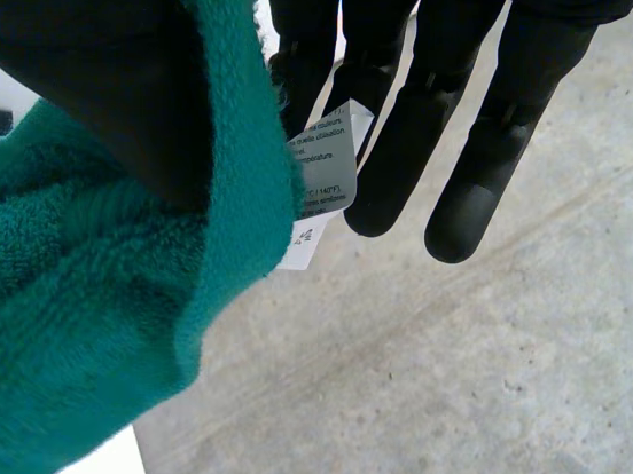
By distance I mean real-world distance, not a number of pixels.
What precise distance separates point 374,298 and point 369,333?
61 millimetres

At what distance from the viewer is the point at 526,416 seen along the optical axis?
62.3cm

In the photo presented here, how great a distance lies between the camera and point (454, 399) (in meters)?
0.658

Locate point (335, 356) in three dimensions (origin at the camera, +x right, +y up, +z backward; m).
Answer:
(0.031, -0.196, -0.734)

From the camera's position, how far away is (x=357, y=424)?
67.8cm

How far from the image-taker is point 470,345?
2.251 feet

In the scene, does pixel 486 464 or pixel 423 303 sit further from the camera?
pixel 423 303

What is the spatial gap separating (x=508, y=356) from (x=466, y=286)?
0.124 meters

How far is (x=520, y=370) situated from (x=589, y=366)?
0.093m

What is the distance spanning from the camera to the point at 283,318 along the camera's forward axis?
790 mm

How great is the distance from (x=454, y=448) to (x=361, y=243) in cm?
36.1

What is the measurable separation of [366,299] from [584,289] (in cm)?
33.3

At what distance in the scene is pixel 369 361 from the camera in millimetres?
716

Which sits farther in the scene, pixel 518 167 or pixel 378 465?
pixel 518 167

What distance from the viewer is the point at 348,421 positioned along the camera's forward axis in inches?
26.89

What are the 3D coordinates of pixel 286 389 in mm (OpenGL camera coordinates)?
(-50, -250, -731)

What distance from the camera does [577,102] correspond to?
825 millimetres

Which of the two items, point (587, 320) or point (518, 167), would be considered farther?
point (518, 167)

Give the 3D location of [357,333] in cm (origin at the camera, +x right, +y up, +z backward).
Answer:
(6.7, -16.0, -74.2)

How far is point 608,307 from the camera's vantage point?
0.657 metres

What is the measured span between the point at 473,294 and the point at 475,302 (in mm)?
14
